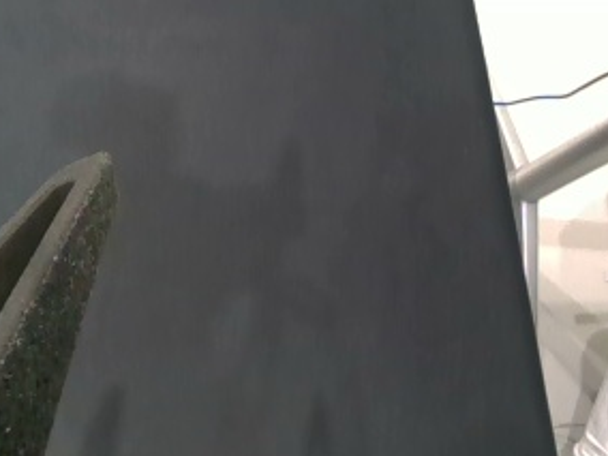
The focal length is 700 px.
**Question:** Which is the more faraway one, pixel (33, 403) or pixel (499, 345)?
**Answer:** pixel (499, 345)

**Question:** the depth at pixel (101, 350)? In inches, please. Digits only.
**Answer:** 13.7

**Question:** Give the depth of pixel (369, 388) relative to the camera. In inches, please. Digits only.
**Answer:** 14.8

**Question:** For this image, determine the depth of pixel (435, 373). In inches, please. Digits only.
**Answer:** 15.3

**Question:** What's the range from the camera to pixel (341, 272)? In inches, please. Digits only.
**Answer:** 15.4

